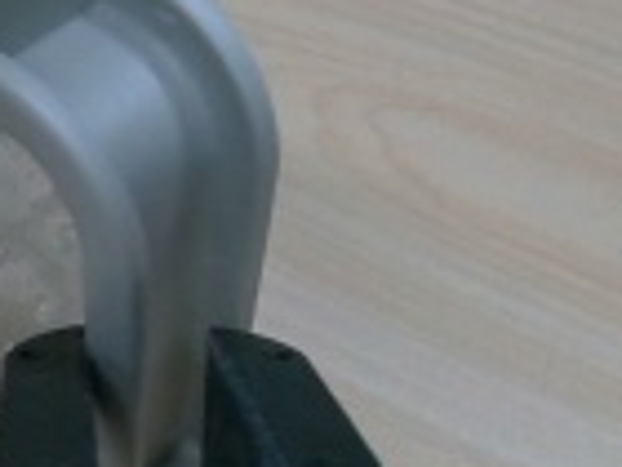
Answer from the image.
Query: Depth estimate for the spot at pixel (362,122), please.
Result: 226 mm.
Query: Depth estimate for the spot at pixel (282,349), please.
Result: 99 mm.
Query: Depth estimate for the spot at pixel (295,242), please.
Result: 199 mm.
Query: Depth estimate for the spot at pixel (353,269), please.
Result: 197 mm.
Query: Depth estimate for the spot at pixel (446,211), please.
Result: 212 mm.
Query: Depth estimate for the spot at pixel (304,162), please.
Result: 214 mm.
